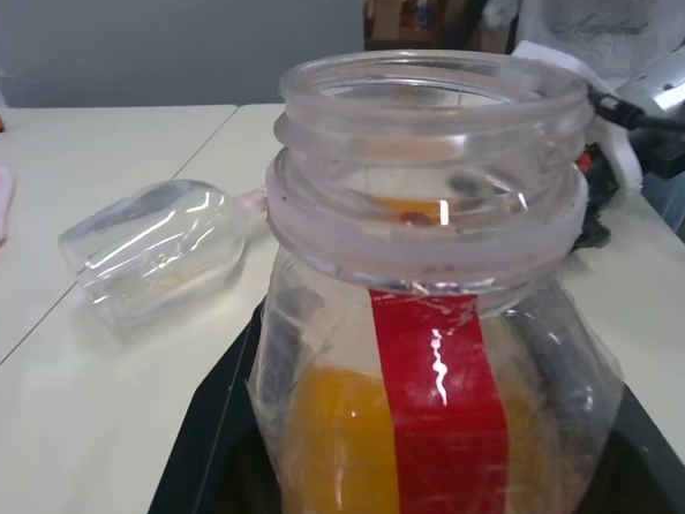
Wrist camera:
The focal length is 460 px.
Point x=151, y=220 is how far from the camera?
A) 155 mm
B) 99 mm
C) 241 mm
C)
How far is point x=156, y=322 from me, looking through this camera?
A) 183 mm
B) 128 mm
C) 261 mm
D) 90 mm
C)
Depth of point x=112, y=225 from the viewer?
A) 359 mm
B) 237 mm
B)
the depth at point x=111, y=227?
A) 401 mm
B) 82 mm
C) 236 mm
D) 140 mm
C)
does point x=82, y=408 exceed 300 mm in distance from the camera
A) No
B) Yes
A)
Is distance camera to point x=15, y=331 smaller than 420 mm?
A) No
B) Yes
B)
